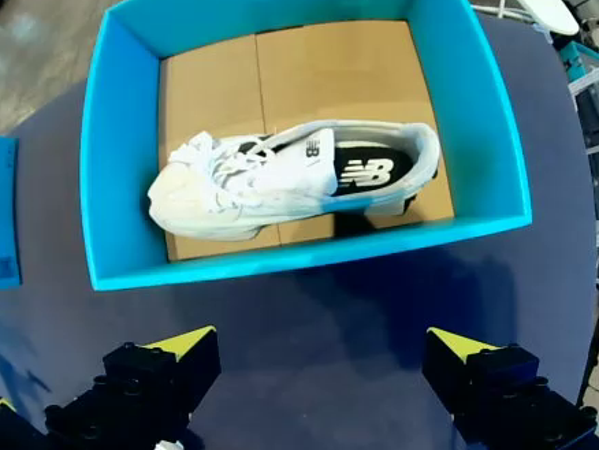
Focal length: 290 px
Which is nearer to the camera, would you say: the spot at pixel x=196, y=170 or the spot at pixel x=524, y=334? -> The spot at pixel x=196, y=170
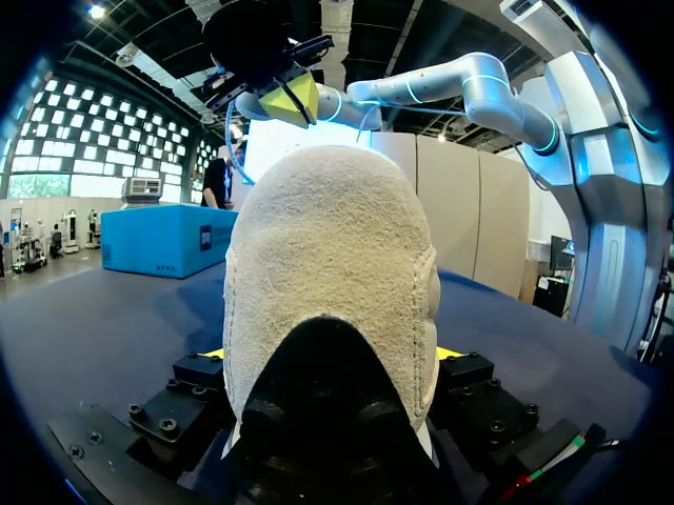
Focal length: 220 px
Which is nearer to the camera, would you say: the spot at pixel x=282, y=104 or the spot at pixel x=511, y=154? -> The spot at pixel x=282, y=104
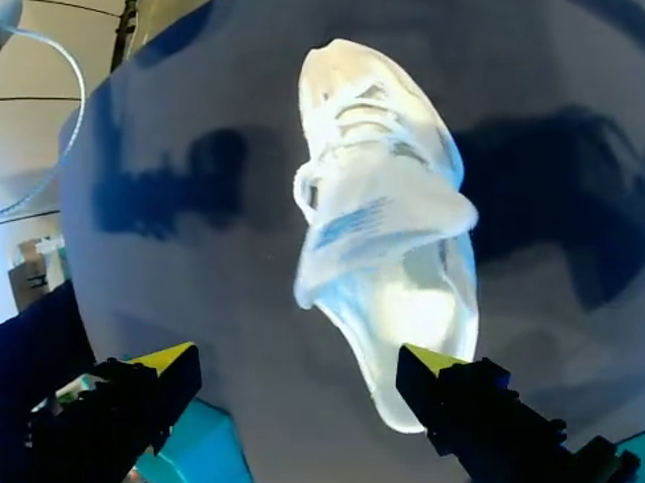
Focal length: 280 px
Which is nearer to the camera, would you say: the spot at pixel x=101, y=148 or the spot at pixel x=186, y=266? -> The spot at pixel x=186, y=266
